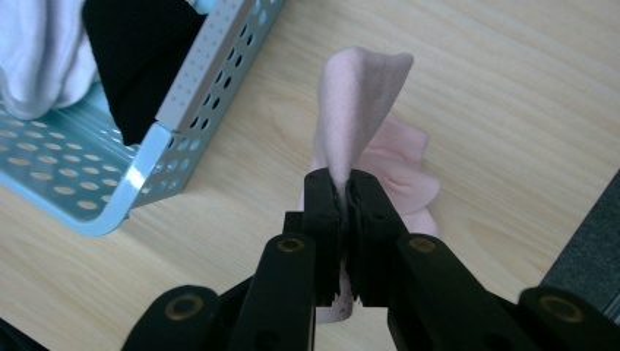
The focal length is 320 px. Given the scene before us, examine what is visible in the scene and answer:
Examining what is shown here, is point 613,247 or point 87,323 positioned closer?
point 87,323

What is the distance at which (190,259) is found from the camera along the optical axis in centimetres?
23.5

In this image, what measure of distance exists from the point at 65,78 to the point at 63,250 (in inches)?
5.20

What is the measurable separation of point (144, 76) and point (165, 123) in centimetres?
8.5

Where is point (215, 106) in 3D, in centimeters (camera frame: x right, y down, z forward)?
(-6.0, -4.5, 20.5)

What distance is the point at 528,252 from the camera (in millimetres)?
206

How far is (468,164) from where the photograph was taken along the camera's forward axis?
20.8 centimetres

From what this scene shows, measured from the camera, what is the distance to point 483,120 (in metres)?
0.205

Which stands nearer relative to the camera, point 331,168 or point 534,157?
point 331,168

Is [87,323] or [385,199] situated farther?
[87,323]

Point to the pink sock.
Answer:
[361, 110]

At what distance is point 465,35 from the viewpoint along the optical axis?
20.3 centimetres

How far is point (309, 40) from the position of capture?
21.5 cm

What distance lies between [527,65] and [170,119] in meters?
0.213

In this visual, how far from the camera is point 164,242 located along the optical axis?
0.237 metres

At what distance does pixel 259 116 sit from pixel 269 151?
25 millimetres

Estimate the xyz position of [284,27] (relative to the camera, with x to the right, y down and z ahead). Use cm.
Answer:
(-1.7, -10.1, 21.6)

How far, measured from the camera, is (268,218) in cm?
22.6
